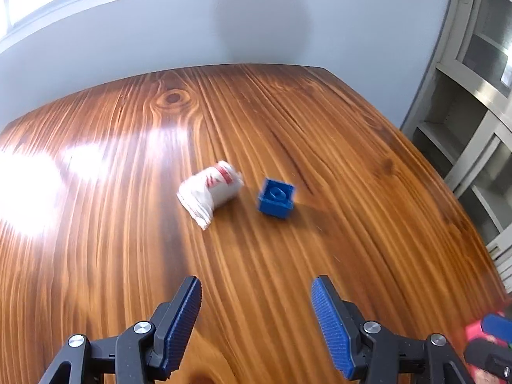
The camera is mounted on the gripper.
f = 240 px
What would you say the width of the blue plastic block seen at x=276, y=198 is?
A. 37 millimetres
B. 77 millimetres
A
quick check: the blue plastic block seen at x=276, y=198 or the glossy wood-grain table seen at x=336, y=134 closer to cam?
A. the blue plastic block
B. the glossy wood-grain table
A
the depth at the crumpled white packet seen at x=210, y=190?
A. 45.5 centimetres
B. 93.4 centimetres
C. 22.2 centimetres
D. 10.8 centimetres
C
